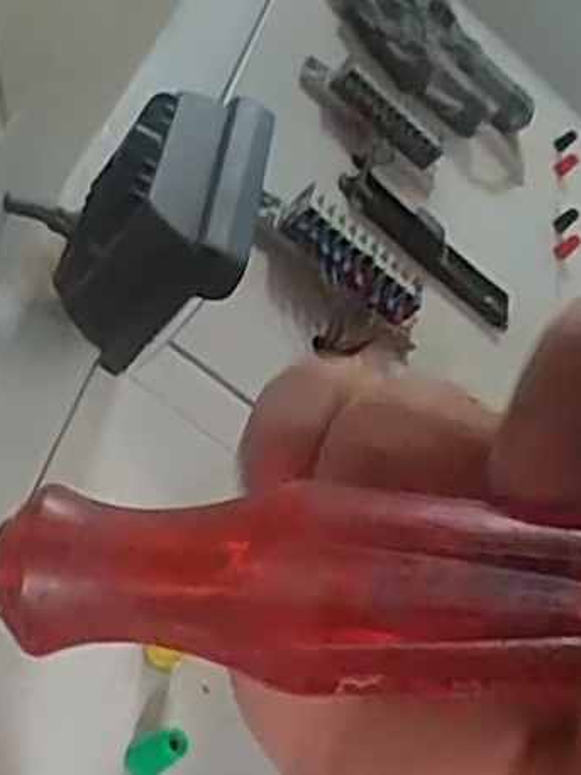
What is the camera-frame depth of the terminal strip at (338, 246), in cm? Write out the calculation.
Edge pixels: (275, 201), (411, 321)
Actual size across the view ≈ 9.8 cm
Size in pixels = √((411 − 275)² + (321 − 201)²) = 181 px
Focal length ≈ 1070 px
Depth = focal length × actual size ÷ size in pixels = 1070 × 9.8 ÷ 181 = 57.9 cm
